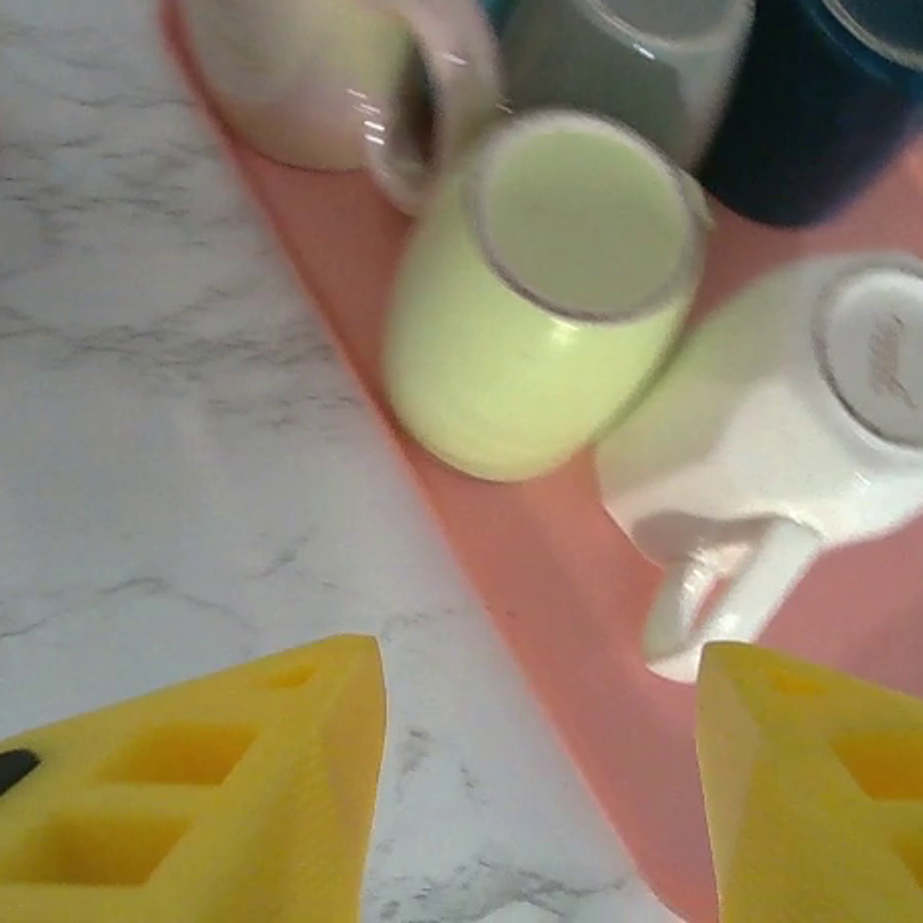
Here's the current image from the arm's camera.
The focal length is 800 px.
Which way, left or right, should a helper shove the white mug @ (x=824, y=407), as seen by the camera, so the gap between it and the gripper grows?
Right
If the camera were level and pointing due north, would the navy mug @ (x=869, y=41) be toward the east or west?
East
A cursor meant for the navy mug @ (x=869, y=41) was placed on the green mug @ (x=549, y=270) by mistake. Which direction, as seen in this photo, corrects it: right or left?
Right
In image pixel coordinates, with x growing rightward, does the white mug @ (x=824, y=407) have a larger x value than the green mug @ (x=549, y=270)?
Yes
